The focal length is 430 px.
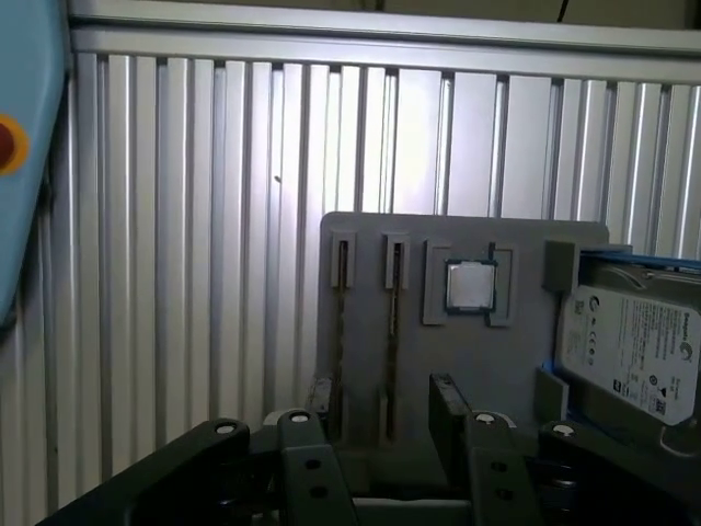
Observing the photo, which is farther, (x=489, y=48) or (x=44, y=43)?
(x=489, y=48)

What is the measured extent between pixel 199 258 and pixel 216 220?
2.9cm

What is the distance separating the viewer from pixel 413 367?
0.31 metres

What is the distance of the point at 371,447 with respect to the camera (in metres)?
0.31

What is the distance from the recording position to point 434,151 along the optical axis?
1.001 feet

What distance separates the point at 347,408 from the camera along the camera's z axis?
1.017 ft

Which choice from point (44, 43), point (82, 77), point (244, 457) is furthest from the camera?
point (82, 77)

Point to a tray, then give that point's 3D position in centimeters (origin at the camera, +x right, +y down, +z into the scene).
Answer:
(493, 361), at (10.3, 6.7, 31.2)

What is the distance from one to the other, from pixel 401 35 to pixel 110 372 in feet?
1.04

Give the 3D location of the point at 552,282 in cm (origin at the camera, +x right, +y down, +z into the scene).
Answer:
(13.8, 1.0, 29.5)

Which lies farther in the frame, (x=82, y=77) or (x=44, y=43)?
(x=82, y=77)

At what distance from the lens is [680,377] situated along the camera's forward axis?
200mm

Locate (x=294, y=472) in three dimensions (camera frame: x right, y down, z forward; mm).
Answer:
(-11, 41, 86)

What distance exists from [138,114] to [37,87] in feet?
0.19

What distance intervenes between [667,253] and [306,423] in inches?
12.81

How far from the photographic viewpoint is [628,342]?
0.773 feet

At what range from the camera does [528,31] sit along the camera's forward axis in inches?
11.69

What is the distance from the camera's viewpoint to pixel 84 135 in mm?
297
